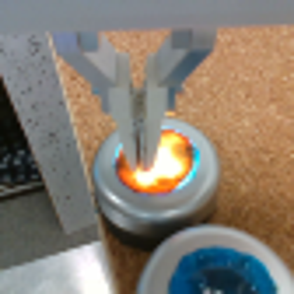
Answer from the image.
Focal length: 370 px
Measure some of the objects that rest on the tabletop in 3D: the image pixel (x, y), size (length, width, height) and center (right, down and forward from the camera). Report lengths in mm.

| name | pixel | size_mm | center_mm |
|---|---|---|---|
| silver metal tin | [124, 208] | [65, 57, 39] | [6, 23, 200] |

